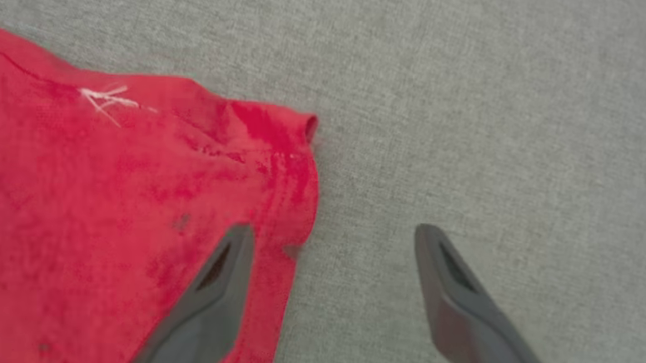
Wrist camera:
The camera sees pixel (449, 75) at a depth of 176mm.
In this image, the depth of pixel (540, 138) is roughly 181mm.
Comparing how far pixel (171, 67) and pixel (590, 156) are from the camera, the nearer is pixel (171, 67).
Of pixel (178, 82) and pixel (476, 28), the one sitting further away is pixel (476, 28).
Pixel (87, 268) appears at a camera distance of 135mm.
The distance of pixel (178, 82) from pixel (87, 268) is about 71mm.
